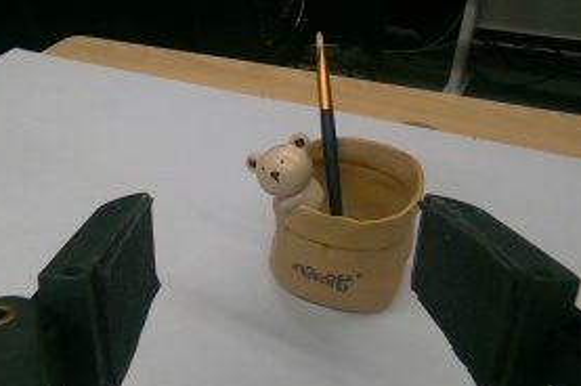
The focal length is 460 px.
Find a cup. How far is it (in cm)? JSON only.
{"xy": [336, 261], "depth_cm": 23.5}
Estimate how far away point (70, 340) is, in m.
0.072
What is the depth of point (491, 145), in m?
0.362
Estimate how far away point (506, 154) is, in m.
0.353
